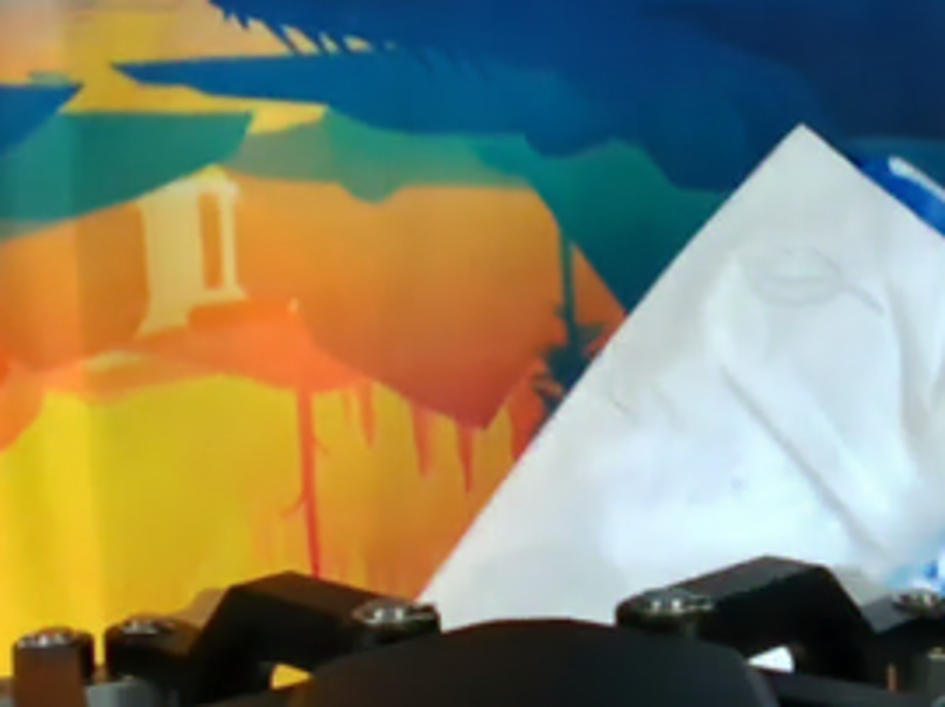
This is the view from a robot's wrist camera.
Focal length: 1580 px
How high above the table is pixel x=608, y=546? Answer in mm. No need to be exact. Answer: It's 42 millimetres up.
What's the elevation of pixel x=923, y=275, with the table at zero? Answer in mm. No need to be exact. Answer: Its height is 44 millimetres.
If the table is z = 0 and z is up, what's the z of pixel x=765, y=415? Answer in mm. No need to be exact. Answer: Its height is 41 millimetres.
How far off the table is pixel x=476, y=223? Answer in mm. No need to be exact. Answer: It's 0 millimetres up.
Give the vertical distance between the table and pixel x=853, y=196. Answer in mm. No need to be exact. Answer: It's 37 millimetres up.
